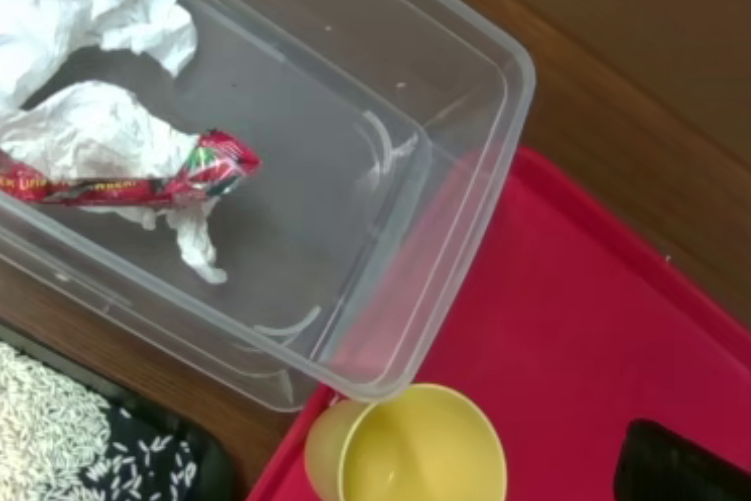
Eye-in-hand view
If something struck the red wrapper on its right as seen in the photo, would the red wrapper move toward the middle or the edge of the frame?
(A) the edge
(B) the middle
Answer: (A) the edge
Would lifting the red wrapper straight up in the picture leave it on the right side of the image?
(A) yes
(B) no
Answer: (B) no
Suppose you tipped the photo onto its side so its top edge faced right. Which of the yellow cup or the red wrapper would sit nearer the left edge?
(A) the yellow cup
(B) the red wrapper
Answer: (A) the yellow cup
